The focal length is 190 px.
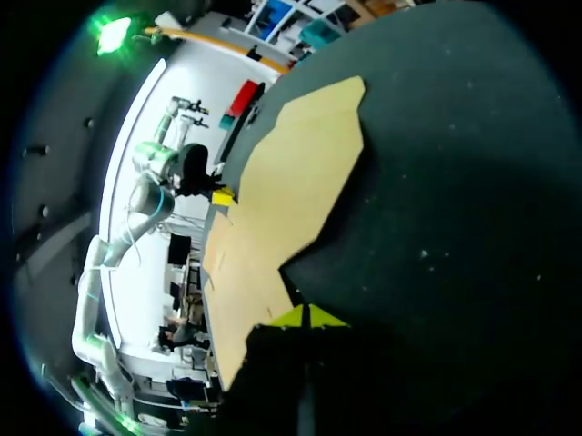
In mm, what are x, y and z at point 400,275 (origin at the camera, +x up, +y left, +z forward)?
(-19, -42, 74)

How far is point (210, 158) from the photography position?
258.8 centimetres

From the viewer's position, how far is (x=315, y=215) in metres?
0.133

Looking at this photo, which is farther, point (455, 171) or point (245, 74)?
point (245, 74)

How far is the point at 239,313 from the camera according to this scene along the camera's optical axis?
0.663 ft

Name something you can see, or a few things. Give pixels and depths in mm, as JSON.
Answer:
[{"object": "cardboard", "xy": [283, 204], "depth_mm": 176}]

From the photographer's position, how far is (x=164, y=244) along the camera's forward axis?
2680 mm

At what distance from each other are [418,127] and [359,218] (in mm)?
64

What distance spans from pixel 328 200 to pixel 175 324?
3.219m

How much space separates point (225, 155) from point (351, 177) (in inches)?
51.69

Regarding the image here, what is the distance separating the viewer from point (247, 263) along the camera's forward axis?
8.35 inches

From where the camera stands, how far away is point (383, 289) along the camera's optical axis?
0.079 m

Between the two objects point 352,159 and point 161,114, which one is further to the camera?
point 161,114

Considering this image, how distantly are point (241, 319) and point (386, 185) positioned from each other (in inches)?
7.79

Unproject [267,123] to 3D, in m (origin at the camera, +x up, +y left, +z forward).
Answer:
(0.230, 0.075, 0.346)

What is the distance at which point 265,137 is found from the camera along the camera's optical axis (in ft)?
0.993

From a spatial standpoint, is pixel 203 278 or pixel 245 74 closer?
pixel 203 278

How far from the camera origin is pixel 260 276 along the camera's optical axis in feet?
0.585
